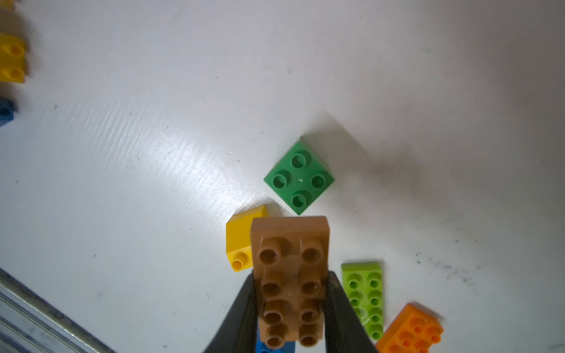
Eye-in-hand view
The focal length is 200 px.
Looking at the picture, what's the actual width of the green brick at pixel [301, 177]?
1.3 in.

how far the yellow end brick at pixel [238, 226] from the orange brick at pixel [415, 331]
6.8 in.

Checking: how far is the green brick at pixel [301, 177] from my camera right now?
4.6 in.

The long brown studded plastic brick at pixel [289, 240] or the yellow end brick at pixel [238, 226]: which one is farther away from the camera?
The yellow end brick.

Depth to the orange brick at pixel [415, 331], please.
6.6 in.

